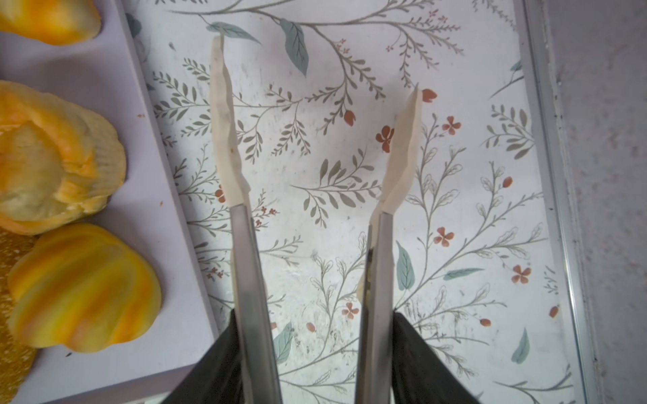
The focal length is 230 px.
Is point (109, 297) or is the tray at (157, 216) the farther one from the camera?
the tray at (157, 216)
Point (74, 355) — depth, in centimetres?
around 18.3 centimetres
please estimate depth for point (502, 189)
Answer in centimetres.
around 16.4 centimetres
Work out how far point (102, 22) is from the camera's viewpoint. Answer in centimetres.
around 16.5 centimetres
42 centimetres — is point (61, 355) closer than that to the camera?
yep
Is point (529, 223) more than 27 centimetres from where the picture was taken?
nope
